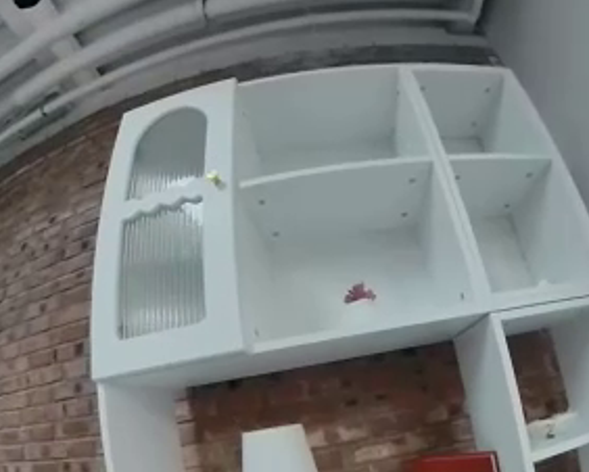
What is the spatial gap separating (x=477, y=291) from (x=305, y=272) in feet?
1.401

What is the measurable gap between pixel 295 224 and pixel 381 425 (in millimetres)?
530

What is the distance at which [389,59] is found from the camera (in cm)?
132.7

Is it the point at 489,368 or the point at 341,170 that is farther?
the point at 341,170

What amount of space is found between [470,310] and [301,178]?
402mm

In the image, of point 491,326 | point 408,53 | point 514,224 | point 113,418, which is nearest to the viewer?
point 491,326

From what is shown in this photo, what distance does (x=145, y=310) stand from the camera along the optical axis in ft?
1.808

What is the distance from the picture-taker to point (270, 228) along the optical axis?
30.73 inches

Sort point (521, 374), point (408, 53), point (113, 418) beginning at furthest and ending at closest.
point (408, 53)
point (521, 374)
point (113, 418)

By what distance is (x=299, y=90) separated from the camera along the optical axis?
836 millimetres

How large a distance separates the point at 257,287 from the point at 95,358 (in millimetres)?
332

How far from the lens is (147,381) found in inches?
22.50

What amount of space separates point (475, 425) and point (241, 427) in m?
0.574

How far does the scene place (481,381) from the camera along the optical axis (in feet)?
1.587

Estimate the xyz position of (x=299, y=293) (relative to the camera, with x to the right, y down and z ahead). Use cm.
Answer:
(1.0, 13.6, 76.9)

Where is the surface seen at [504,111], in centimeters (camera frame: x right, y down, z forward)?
(54.6, -38.4, 77.6)

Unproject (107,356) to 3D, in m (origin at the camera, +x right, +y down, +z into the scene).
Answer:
(-0.341, 0.187, 0.521)

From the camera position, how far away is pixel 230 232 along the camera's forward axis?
0.578 metres

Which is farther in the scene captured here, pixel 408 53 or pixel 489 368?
pixel 408 53

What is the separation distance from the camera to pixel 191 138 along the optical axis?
0.735 meters

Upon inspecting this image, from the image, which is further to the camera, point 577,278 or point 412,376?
point 412,376

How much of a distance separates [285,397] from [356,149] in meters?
0.724

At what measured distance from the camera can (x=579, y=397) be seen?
45.7cm
